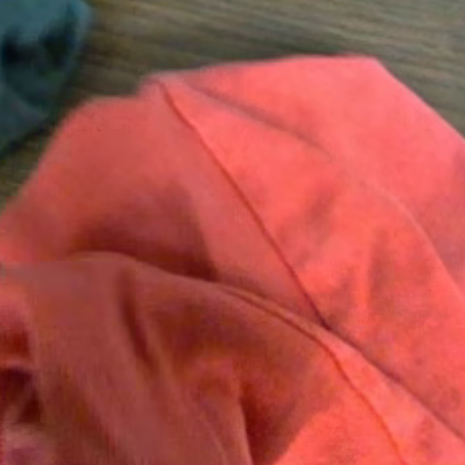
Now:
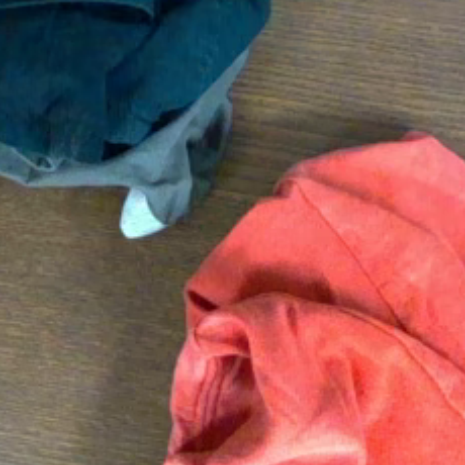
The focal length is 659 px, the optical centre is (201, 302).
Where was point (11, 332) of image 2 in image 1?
out of view
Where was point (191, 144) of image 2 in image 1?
[14, 48]
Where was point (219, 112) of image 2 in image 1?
[69, 13]
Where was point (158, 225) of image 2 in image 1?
out of view
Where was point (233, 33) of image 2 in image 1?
out of view
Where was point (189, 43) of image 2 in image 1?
out of view
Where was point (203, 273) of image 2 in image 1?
out of view
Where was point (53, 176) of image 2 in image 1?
out of view
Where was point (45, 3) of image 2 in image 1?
out of view
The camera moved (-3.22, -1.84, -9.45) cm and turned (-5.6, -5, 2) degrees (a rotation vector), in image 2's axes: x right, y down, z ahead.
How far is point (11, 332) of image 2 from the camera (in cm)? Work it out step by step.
Match in image 1: out of view, so can't triangulate
Depth by eye ≈ 27.3 cm
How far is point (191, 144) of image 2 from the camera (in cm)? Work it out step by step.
Match in image 1: (14, 48)
Lens distortion: small
Without the rotation = (14, 48) rotated by (5.6, 5, -2) degrees = (58, -17)
Disparity in y = -17 − 144 = -161 px
Pixels from centre = -17 − 302 = -319 px
Depth = (focal length × move down − pixels from centre × move ahead) ÷ disparity = (659 × (-1.84) − (-319) × (-9.45)) ÷ (-161) = (-1212.56 − 3014.55) ÷ (-161) = -4227.11 ÷ (-161) = 26.3 cm
